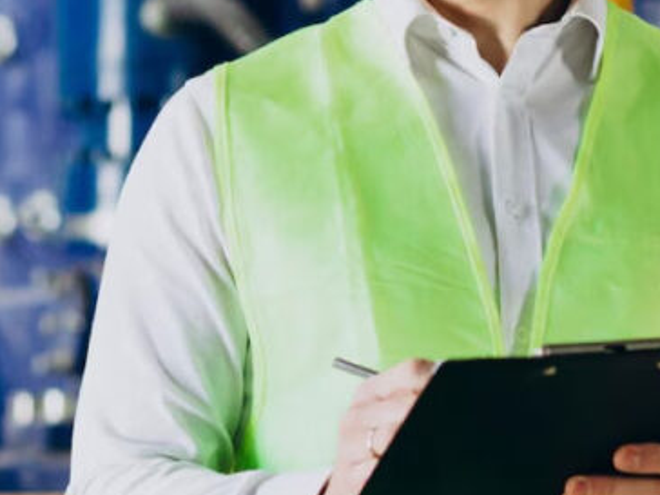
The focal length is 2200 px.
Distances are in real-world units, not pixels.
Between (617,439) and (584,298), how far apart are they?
22cm

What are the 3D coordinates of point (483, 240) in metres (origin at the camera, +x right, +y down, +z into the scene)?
(0.14, -0.01, 2.05)

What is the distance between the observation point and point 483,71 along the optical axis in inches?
82.7

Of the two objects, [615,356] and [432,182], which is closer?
[615,356]

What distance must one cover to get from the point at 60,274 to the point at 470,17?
288cm

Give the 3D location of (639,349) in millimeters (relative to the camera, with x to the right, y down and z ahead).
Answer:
(241, 79, 1742)

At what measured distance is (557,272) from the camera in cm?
203

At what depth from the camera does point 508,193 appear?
2.06 meters

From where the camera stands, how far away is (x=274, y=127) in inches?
80.6

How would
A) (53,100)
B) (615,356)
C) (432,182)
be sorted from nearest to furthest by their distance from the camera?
(615,356), (432,182), (53,100)

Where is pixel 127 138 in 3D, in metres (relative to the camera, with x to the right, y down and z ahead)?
(-0.43, -0.23, 4.70)

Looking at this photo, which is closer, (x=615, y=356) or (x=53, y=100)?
(x=615, y=356)

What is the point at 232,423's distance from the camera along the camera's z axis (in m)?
2.06

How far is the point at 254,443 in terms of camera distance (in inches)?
80.1

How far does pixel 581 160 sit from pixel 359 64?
23 cm

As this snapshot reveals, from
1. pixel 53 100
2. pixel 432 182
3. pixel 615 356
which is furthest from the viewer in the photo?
pixel 53 100

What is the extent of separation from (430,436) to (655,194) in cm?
47

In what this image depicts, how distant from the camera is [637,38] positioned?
221 centimetres

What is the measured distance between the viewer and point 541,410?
1.76 metres

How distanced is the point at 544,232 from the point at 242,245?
285mm

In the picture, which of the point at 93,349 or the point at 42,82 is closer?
the point at 93,349

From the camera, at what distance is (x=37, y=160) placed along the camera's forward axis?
17.4 ft

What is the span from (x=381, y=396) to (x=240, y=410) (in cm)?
32
